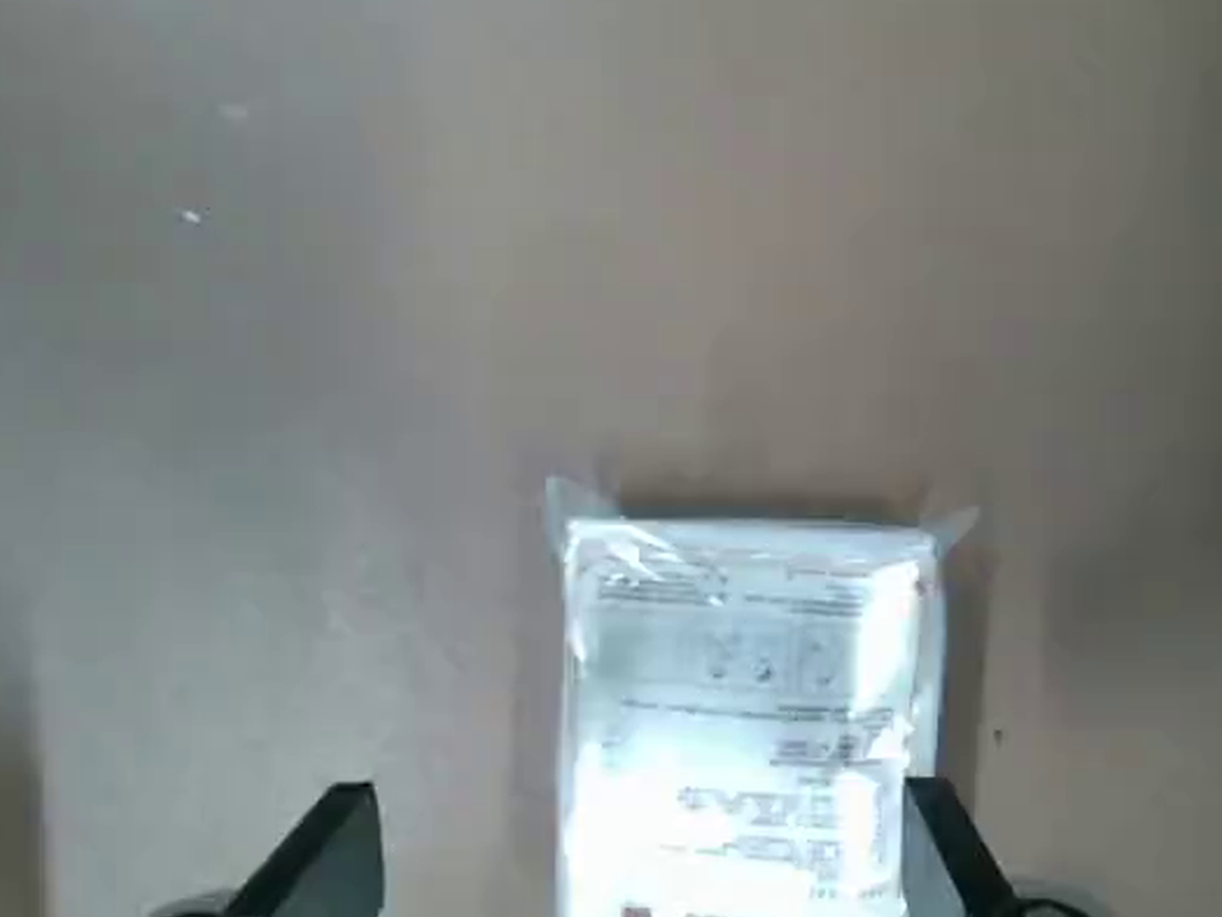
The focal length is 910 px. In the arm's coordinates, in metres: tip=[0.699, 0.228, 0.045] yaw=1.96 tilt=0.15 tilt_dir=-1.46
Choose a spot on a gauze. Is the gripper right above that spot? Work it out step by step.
Gauze: at (742, 705)
Where the gripper would land: (673, 736)
Gap right in the picture ≈ 0.013 m
Gap up in the picture ≈ 0.006 m
Picture right, in the arm's axes = (cos(yaw), sin(yaw)) = (cos(1.96), sin(1.96)) = (-0.379, 0.925)
Picture up, in the arm's axes = (-sin(yaw), cos(yaw)) = (-0.925, -0.379)
Move = gap right × picture right + gap up × picture up = 0.013 × (-0.379, 0.925) + 0.006 × (-0.925, -0.379) = (-0.010, 0.010) m
Target = tip + move = (0.699, 0.228) + (-0.010, 0.010) = (0.689, 0.238) m
Distance to move = √((-0.010)² + 0.010²) = 0.014 m
Lined up (within 0.02 m)? 0.014 < 0.02, so yes
